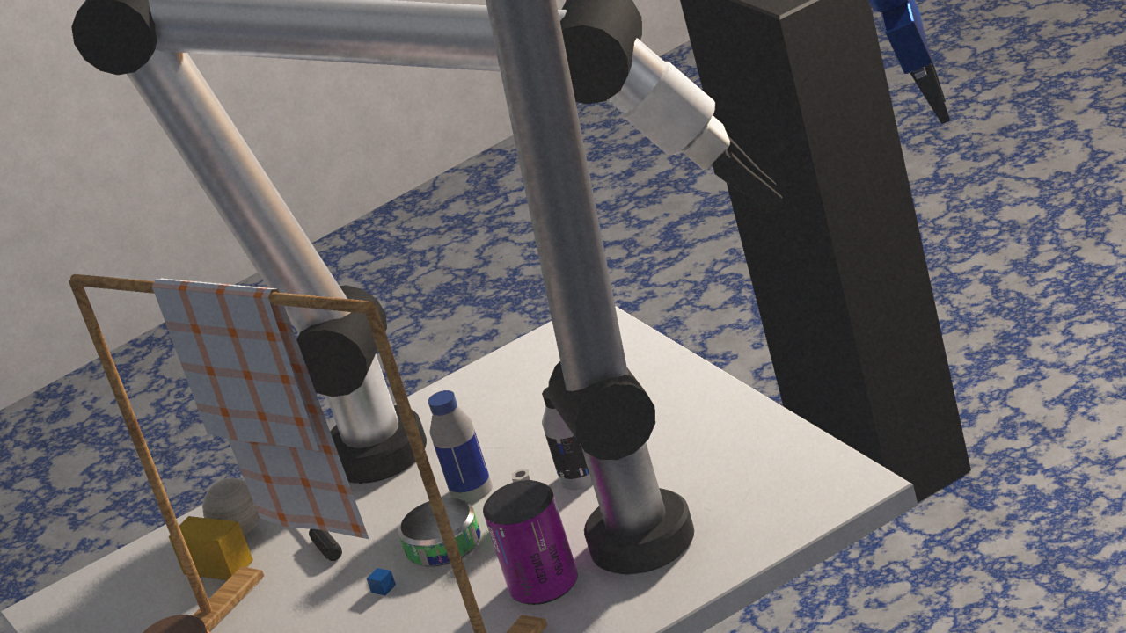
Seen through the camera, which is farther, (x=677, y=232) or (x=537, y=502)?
(x=677, y=232)

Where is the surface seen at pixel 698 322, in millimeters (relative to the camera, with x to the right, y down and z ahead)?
(257, 11, 4955)

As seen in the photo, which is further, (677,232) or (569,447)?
(677,232)

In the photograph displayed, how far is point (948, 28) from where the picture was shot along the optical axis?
5793 millimetres

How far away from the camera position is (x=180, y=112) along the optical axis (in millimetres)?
2772

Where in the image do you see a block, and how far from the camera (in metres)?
(215,547), 2.836 metres

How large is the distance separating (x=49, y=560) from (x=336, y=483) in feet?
7.78

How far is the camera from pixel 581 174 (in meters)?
2.49

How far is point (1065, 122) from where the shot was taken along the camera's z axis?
207.45 inches

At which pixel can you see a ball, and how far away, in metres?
(231,504), 2.893 metres

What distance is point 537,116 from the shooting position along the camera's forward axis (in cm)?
244.8

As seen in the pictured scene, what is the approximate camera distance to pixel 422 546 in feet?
9.07

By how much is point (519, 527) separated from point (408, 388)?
2417mm

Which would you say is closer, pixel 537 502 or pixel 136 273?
pixel 537 502

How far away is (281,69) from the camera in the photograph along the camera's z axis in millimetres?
5519

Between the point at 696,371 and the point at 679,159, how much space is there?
2.62 metres

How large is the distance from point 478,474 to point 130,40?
602 millimetres

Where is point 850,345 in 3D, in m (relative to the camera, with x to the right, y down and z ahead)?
(0.453, 0.045, 4.104)

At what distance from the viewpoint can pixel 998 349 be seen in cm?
460.1
